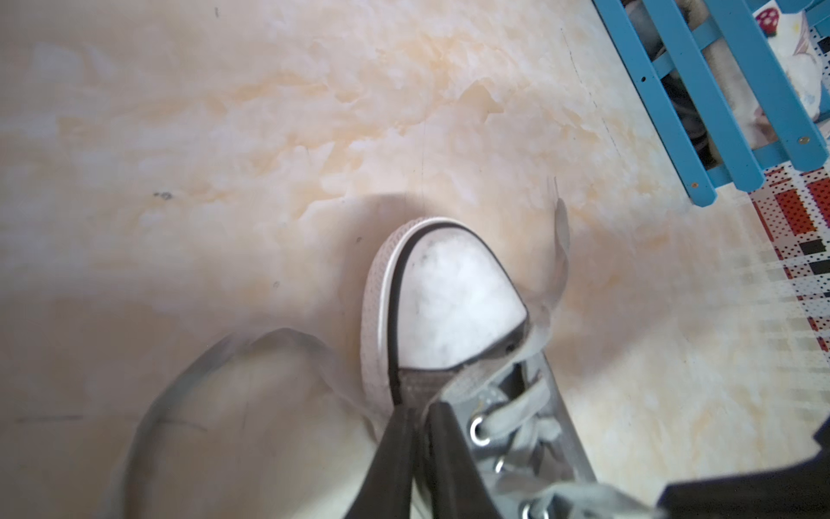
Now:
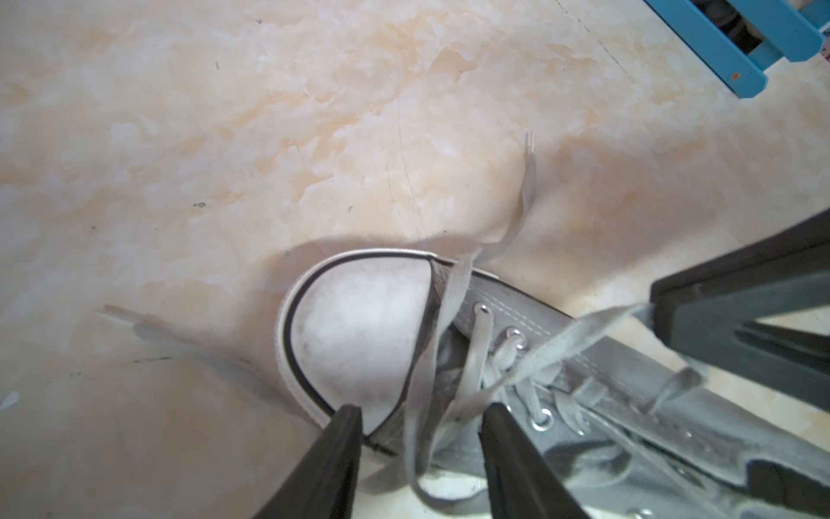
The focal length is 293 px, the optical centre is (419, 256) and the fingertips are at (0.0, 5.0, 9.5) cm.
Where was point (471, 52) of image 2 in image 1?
[499, 94]
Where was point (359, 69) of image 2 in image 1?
[388, 75]
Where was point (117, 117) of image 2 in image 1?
[50, 37]
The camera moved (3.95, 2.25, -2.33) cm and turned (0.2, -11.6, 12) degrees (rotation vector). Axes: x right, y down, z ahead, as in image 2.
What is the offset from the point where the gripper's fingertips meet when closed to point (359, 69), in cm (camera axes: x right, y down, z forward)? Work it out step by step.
Match in image 1: (388, 75)
Lens distortion: small
Without the rotation = (388, 75) rotated by (-0.2, 11.6, -12) degrees = (411, 83)
Disparity in x = 411 - 359 = 52 px
Pixels from centre = 411 - 419 = -8 px
Depth = (focal length * move right - pixels from centre * move ahead) / disparity = (293 * 3.95 - (-8) * (-2.33)) / 52 = (1157.35 - 18.64) / 52 = 1138.71 / 52 = 21.9 cm
Right of the camera ~ -4.6 cm
Down from the camera ~ -13.1 cm
Offset = (right, down, depth) - fingertips = (-4.6, -13.1, 21.9) - (0.0, 5.0, 9.5) = (-4.6, -18.1, 12.4) cm
Is that point where the fingertips would close? no
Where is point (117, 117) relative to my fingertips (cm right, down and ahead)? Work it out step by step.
Match in image 1: (50, 37)
Lens distortion: small, but non-square pixels can throw off triangulation
Estimated depth ~ 16.2 cm
Right of the camera ~ -16.8 cm
Down from the camera ~ -7.2 cm
Offset = (right, down, depth) - fingertips = (-16.8, -7.2, 16.2) - (0.0, 5.0, 9.5) = (-16.8, -12.2, 6.7) cm
Is that point where the fingertips would close? no
